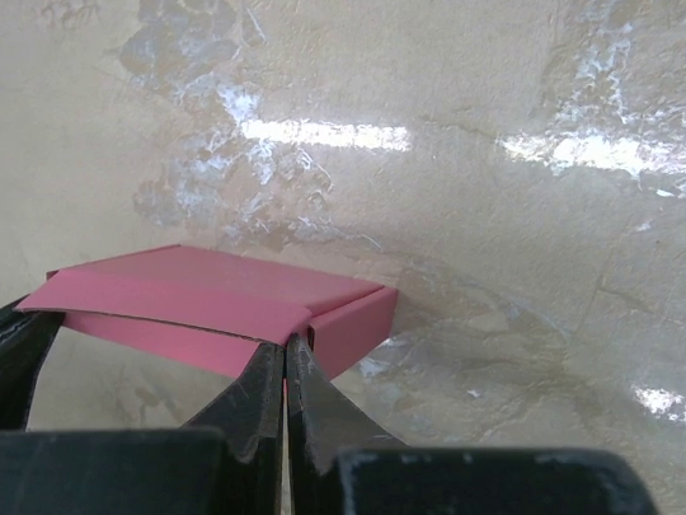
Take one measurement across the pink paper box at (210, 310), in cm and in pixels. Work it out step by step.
Actual size ≈ 14.0 cm
Opposite edges: (48, 278), (376, 344)
Apparent size = √((376 - 48)² + (344 - 278)²) = 335 px
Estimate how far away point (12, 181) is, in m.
0.348
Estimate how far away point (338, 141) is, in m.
0.229
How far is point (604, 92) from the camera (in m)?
0.178
